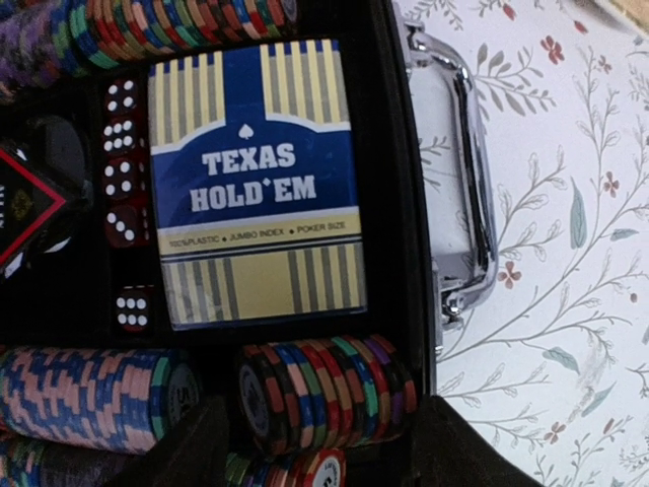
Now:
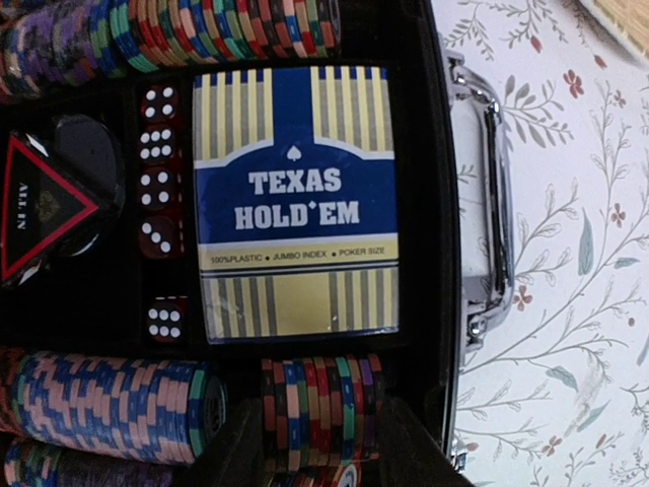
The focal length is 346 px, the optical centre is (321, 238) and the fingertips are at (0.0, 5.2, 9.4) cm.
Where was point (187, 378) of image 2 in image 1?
[150, 366]
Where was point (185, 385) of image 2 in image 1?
[148, 372]
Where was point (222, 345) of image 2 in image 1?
[186, 331]
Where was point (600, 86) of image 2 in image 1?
[582, 52]
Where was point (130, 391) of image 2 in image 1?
[97, 379]
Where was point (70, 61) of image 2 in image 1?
[36, 64]
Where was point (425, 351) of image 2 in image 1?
[395, 331]
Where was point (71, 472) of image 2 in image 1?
[53, 466]
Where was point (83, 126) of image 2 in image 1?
[54, 126]
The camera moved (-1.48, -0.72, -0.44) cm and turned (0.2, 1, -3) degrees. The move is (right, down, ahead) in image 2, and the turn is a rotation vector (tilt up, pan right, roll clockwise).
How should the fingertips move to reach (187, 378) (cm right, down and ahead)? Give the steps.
In image 1: (150, 366)
Lens distortion: too large to triangulate
Estimated depth ≈ 9.9 cm
Right of the camera ≈ -4.3 cm
Down from the camera ≈ 4.5 cm
From the fingertips = (right, down, depth) − fingertips = (-4.3, 4.5, 9.9) − (0.0, 5.2, 9.4) = (-4.3, -0.7, 0.5) cm
If I closed now, would that point be between the fingertips? maybe
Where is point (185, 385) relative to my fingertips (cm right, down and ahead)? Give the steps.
In image 1: (148, 372)
Lens distortion: too large to triangulate
Estimated depth ≈ 9.7 cm
Right of the camera ≈ -4.3 cm
Down from the camera ≈ 4.6 cm
From the fingertips = (right, down, depth) − fingertips = (-4.3, 4.6, 9.7) − (0.0, 5.2, 9.4) = (-4.3, -0.6, 0.3) cm
If I closed now, would that point be between the fingertips? maybe
